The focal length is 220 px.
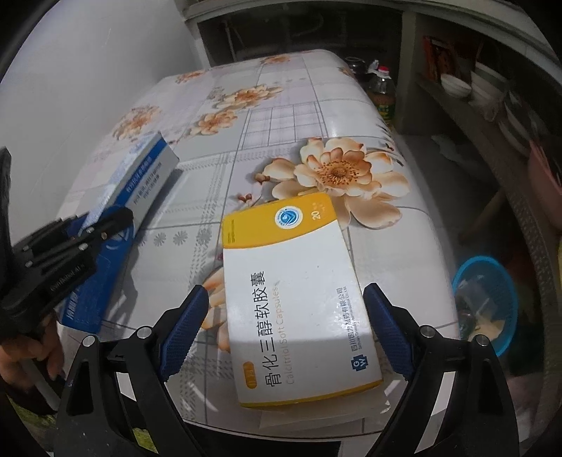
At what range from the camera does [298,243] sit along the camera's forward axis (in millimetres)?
120

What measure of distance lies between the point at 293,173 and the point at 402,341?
163 mm

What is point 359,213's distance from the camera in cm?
15.9

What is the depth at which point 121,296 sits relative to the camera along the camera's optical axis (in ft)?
0.49

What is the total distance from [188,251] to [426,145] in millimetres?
1146

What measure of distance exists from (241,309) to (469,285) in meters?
0.58

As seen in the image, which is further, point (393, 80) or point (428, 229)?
point (393, 80)

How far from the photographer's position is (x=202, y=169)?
21.7 centimetres

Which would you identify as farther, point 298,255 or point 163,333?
point 298,255

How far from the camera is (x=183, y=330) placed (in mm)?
78

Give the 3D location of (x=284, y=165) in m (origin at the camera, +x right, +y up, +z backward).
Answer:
(-0.003, 0.063, -0.201)

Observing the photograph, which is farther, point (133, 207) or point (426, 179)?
point (426, 179)

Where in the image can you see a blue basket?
(487, 302)

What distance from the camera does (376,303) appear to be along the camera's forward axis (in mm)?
93

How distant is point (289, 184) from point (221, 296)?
0.355 feet

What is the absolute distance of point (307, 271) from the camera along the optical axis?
0.11m

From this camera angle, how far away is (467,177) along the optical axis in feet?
2.41

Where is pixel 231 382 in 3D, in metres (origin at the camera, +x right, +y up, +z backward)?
(-0.035, -0.096, -0.109)
